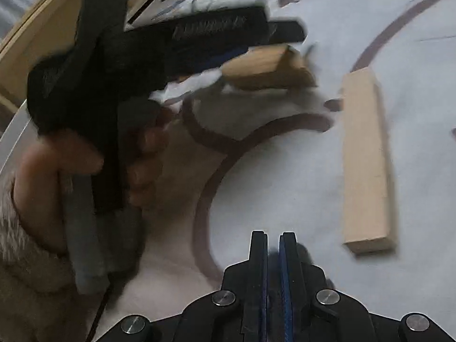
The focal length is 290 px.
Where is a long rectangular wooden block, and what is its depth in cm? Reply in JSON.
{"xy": [365, 168], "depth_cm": 11.4}
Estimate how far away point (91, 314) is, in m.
0.161
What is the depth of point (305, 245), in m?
0.108
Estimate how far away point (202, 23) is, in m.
0.118
